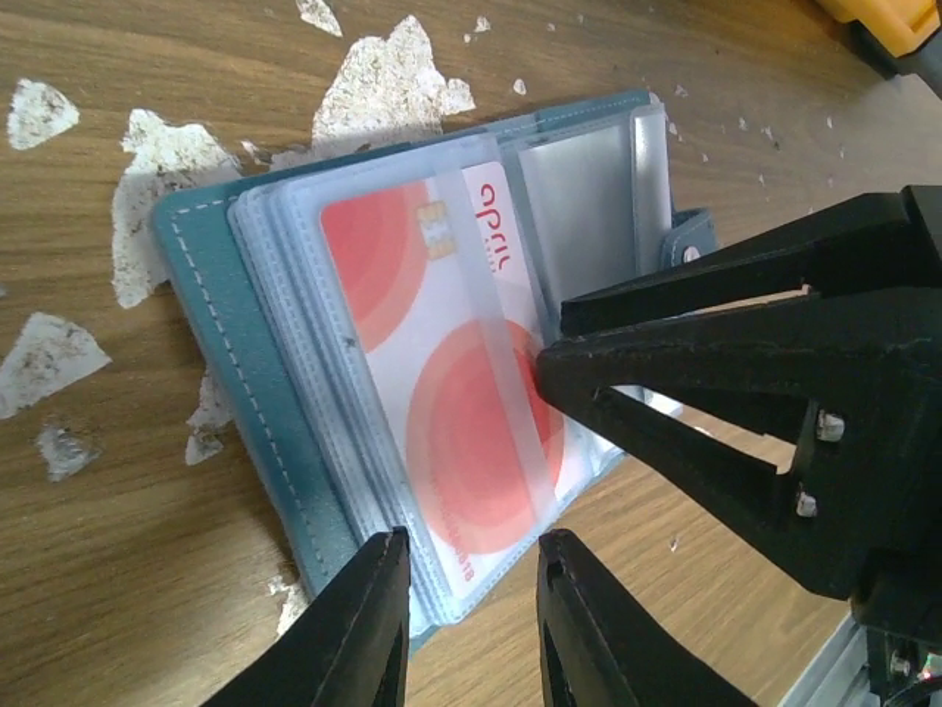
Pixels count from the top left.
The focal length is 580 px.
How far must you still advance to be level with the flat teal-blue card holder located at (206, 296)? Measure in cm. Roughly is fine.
2 cm.
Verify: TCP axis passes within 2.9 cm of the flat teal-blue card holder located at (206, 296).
No.
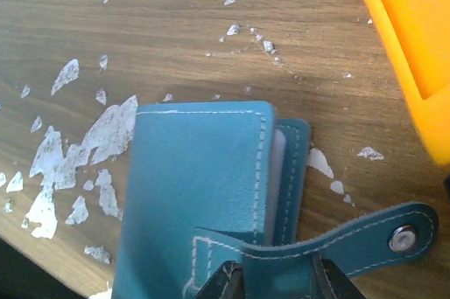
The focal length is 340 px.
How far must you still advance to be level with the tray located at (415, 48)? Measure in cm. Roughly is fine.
1 cm.
